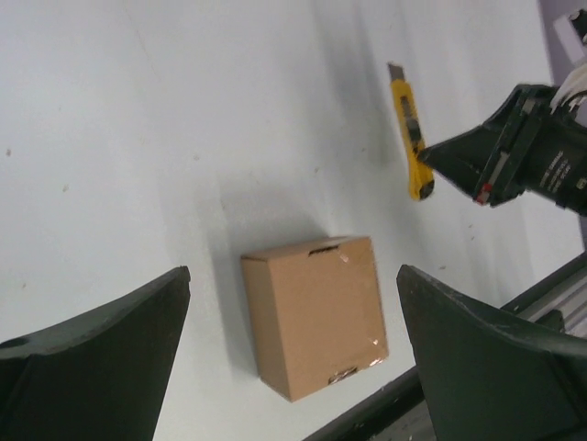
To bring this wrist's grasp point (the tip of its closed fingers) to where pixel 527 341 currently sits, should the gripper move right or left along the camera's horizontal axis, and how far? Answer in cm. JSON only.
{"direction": "right", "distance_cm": 5.0}

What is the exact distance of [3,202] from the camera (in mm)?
239

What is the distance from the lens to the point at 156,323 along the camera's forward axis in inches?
4.50

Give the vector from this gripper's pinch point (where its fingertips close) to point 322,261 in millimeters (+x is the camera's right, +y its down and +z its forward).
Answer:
(23, 13, 141)

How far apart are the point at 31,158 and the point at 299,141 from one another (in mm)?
220

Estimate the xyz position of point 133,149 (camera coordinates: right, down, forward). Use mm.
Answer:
(-129, -58, 281)

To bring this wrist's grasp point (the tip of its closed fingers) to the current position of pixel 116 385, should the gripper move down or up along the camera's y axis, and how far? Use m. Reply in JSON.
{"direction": "down", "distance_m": 0.023}

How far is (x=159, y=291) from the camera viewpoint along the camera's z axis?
0.381 ft

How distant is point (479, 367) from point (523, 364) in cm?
1.8

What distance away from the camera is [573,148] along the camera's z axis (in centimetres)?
26.2

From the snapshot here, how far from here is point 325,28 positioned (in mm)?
378

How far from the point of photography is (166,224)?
0.953ft

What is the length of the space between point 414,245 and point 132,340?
37.9 cm

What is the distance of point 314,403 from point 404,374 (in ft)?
0.412

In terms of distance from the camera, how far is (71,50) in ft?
0.862

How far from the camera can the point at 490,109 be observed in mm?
517

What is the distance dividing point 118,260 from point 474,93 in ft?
1.626

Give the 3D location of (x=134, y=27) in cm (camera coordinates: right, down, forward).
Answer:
(-13.0, -15.8, 28.5)

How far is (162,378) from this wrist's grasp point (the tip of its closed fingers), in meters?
0.063

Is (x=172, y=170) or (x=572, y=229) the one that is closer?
(x=172, y=170)

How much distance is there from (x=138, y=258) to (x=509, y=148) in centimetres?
30.6

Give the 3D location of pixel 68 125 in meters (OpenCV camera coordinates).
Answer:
(-0.167, -0.072, 0.260)

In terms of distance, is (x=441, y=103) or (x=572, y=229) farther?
(x=572, y=229)

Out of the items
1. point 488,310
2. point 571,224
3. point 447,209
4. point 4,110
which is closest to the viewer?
point 488,310

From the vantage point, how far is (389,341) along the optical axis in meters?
0.403

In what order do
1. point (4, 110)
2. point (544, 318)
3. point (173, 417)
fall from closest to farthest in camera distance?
1. point (4, 110)
2. point (173, 417)
3. point (544, 318)

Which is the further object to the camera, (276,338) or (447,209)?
(447,209)
